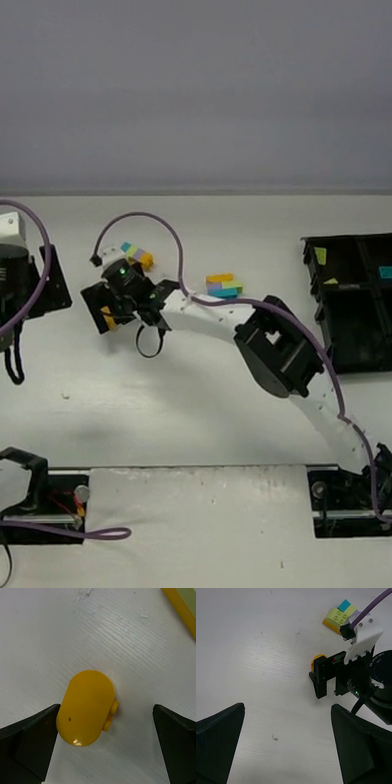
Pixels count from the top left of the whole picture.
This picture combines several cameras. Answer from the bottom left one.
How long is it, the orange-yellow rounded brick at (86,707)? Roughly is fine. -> Approx. 62mm
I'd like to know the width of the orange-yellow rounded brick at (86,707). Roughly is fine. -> Approx. 44mm
